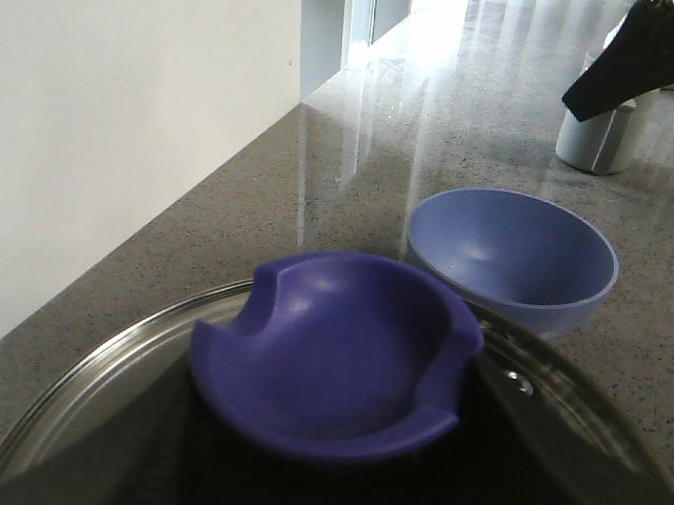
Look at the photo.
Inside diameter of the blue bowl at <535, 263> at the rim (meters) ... 0.139 metres
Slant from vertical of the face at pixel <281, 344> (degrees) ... 73 degrees
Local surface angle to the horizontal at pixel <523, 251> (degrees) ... 65 degrees
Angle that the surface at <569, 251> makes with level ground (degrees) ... 77 degrees
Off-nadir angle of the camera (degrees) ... 53 degrees
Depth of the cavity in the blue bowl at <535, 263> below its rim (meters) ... 0.058 metres
